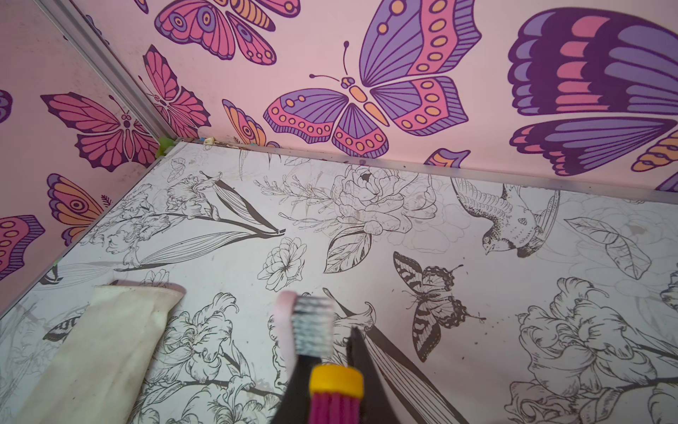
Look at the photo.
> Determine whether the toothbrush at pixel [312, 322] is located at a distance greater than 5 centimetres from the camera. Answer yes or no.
yes
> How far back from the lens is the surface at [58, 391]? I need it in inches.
9.4 inches
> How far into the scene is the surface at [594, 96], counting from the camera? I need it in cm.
22.9 centimetres
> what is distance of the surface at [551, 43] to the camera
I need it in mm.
213 millimetres
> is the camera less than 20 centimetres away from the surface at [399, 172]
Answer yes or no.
no
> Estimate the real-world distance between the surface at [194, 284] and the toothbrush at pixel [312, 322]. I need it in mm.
276 millimetres
